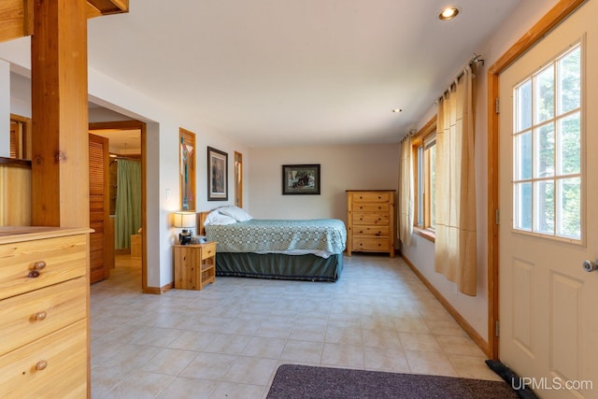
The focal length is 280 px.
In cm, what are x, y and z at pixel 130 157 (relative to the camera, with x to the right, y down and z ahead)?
(-381, -95, 641)

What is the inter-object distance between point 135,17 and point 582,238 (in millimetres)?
2737

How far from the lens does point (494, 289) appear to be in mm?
1967

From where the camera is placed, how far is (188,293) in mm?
3475

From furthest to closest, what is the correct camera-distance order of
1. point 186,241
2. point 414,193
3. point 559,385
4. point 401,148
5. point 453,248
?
1. point 401,148
2. point 414,193
3. point 186,241
4. point 453,248
5. point 559,385

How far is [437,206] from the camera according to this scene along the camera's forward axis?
9.27ft

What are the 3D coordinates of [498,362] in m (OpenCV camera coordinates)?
(1.35, 1.10, 1.92)

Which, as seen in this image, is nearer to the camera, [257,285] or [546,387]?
[546,387]

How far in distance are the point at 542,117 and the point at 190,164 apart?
3871 millimetres

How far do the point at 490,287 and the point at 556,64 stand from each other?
1424 millimetres

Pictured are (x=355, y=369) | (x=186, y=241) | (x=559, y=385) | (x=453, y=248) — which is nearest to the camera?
(x=559, y=385)

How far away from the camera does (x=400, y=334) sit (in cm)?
238

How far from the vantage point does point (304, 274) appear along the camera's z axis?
4086 millimetres

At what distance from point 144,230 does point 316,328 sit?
7.91 ft

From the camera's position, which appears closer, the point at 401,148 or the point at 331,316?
the point at 331,316

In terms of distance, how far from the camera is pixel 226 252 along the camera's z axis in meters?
4.29

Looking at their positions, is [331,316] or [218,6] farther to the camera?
[331,316]

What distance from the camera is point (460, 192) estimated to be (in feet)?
7.39

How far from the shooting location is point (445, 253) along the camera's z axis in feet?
8.59

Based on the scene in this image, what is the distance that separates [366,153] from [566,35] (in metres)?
4.86

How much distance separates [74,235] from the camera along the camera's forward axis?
1237 mm

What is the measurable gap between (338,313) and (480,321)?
48.1 inches

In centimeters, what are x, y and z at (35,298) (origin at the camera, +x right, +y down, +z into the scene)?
(-101, 38, 108)
